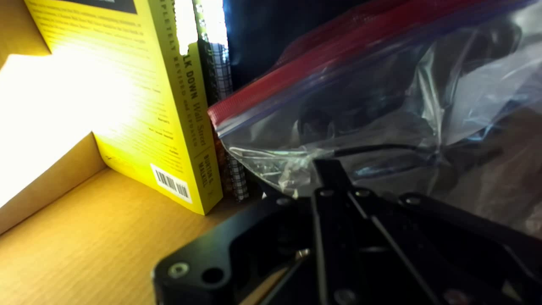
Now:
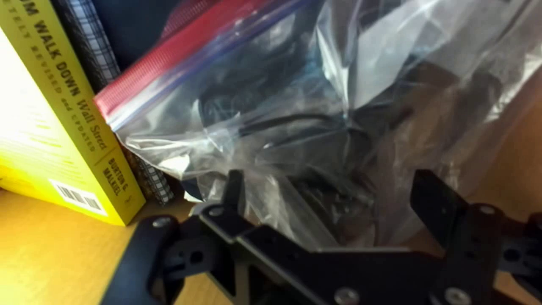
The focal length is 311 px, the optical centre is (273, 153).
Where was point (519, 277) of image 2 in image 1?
on the gripper
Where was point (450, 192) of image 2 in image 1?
on the gripper
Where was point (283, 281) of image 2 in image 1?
on the gripper
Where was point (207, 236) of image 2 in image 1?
on the gripper
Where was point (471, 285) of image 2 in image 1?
on the gripper
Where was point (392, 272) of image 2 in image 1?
on the gripper
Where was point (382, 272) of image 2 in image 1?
on the gripper
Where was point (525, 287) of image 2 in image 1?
on the gripper
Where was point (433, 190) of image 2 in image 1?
on the gripper
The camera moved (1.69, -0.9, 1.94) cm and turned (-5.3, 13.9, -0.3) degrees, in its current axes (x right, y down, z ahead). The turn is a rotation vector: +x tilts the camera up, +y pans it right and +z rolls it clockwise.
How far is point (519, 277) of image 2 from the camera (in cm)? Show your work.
Same point in image 1: it moves with the camera, so can't triangulate
Depth ≈ 11.7 cm
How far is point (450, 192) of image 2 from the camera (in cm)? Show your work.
Same point in image 1: it moves with the camera, so can't triangulate
Depth ≈ 13.3 cm
